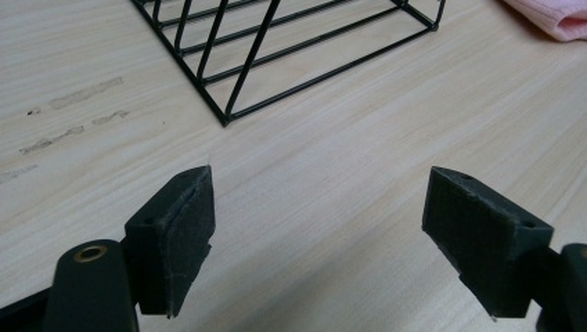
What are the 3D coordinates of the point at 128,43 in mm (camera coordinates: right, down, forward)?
(-109, -81, 197)

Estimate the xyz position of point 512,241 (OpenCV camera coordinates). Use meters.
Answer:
(0.048, 0.016, 0.065)

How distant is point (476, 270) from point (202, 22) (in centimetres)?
22.2

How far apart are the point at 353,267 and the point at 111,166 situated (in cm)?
12.8

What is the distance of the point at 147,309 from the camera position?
2.75 inches

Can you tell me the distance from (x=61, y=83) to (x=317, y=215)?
6.53 inches

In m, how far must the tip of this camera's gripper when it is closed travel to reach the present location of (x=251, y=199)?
0.05

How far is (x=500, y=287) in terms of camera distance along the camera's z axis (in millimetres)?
68

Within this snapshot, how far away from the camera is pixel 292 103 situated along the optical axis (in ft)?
0.61

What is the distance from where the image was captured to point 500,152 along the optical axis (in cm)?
18.2

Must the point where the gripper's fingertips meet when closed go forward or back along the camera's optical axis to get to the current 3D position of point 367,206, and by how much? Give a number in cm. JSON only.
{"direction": "forward", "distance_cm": 4.1}

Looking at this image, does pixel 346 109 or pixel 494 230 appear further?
pixel 346 109

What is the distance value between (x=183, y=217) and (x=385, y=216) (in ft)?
0.36

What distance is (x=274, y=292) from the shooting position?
0.13 meters

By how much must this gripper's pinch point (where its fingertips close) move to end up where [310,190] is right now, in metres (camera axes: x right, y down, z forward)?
(-0.001, 0.005, 0.042)

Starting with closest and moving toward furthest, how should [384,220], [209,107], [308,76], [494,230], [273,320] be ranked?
[494,230] → [273,320] → [384,220] → [209,107] → [308,76]

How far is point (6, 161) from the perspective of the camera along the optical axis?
0.478 feet

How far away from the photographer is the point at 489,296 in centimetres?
7.2

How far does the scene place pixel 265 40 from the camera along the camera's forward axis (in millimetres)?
214

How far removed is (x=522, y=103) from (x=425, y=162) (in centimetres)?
10.1

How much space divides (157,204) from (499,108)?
22.2 centimetres

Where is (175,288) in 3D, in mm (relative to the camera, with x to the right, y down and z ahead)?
(-28, 29, 70)

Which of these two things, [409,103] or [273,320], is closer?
[273,320]

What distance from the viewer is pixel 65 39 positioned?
19.2 centimetres

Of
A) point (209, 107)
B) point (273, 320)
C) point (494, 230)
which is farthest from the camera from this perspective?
point (209, 107)

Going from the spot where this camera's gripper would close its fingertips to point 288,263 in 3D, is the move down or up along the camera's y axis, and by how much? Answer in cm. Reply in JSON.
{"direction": "down", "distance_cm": 3.6}

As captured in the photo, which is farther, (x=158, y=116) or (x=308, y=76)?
(x=308, y=76)
